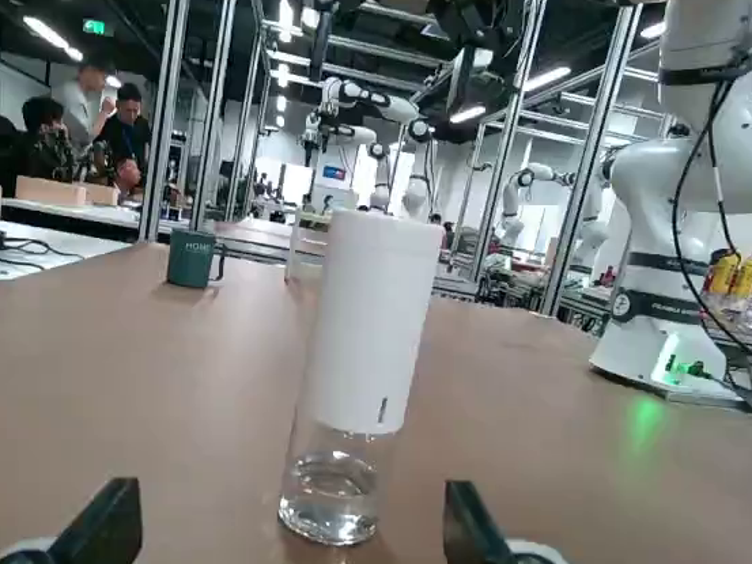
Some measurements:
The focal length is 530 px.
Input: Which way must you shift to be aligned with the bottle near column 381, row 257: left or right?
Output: right
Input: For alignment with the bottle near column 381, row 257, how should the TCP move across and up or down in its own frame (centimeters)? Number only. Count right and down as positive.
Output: (3.3, -6.6)
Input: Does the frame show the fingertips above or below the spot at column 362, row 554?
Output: above
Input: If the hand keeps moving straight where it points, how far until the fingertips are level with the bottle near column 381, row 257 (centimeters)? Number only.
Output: 10.5
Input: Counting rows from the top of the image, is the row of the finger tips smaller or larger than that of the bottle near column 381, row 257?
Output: larger
